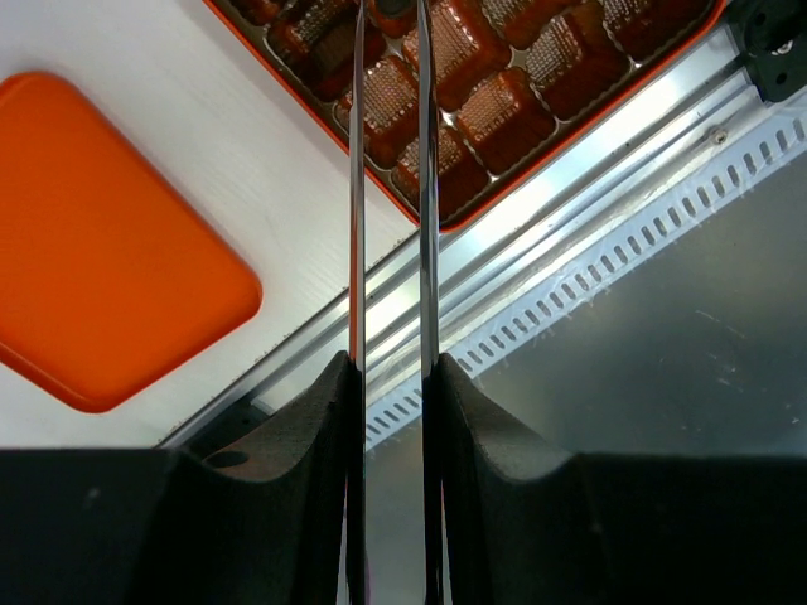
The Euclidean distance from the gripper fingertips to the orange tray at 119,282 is 26 centimetres.
